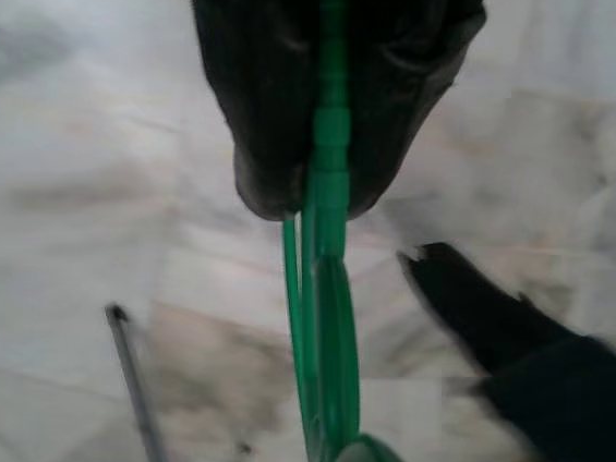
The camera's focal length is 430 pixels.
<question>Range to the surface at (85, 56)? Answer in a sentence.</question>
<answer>In camera coordinates, the surface at (85, 56) has a depth of 59.3 centimeters.</answer>
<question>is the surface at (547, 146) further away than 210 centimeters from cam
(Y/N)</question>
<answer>N</answer>
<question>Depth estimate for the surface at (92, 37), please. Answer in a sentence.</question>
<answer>The surface at (92, 37) appears at a camera distance of 58.6 centimeters.</answer>
